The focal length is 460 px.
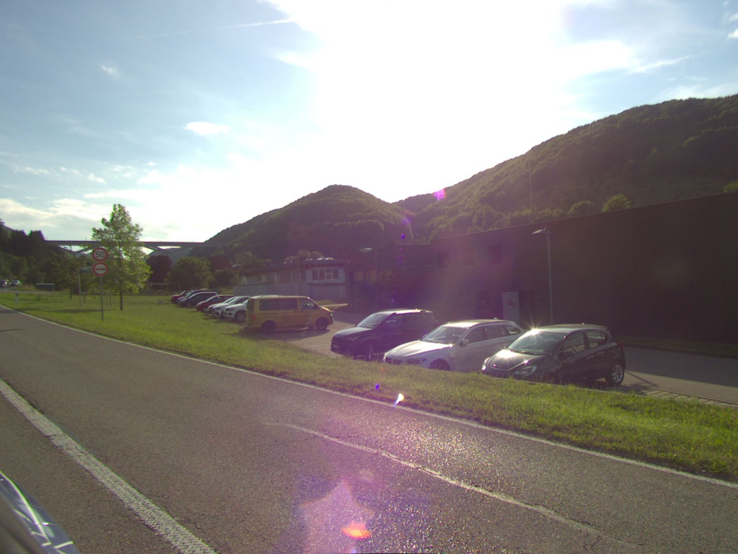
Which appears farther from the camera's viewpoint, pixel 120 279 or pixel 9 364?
pixel 120 279

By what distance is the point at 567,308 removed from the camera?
23217 millimetres

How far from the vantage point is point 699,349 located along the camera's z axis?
614 inches

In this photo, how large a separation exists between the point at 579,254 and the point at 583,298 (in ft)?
6.91

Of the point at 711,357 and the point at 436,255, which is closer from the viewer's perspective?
the point at 711,357

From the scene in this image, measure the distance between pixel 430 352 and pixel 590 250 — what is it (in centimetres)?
1396

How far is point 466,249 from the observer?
3001 centimetres

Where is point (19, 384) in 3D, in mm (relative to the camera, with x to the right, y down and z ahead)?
(-5257, 1571, 7218)

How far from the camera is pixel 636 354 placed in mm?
15597

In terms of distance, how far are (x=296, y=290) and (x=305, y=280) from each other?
205 cm

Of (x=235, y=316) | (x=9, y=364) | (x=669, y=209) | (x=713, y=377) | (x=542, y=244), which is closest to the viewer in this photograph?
(x=9, y=364)

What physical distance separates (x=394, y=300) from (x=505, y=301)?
10173 millimetres

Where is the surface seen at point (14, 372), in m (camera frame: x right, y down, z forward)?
(-6.14, 1.61, 8.32)

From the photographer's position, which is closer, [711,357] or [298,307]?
[711,357]

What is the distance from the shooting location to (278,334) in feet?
84.0

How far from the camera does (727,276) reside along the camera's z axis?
1683 centimetres

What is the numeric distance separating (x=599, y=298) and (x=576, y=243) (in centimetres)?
286

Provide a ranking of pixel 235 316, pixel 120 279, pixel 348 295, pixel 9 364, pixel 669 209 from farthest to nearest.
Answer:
pixel 348 295 > pixel 120 279 > pixel 235 316 > pixel 669 209 > pixel 9 364

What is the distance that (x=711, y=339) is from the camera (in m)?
17.4

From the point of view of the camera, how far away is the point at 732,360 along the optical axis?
13879mm

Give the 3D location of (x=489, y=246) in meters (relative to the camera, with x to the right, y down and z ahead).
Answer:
(7.45, -1.83, 28.01)

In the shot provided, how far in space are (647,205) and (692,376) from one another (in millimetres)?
9867

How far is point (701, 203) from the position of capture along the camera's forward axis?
1745 centimetres
